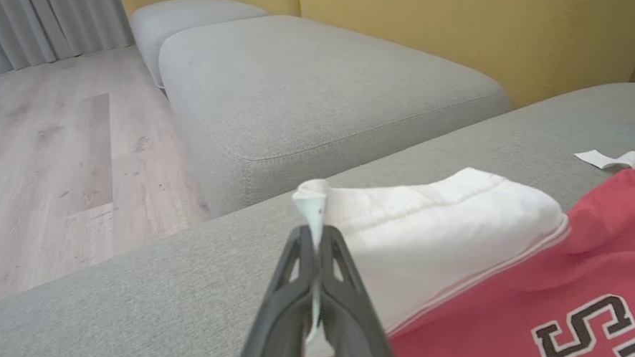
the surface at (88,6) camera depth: 2.79 m
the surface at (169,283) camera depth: 0.26 m
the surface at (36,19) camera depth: 2.67 m
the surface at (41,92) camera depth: 2.08 m
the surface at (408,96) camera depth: 0.60 m
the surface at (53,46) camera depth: 2.78 m
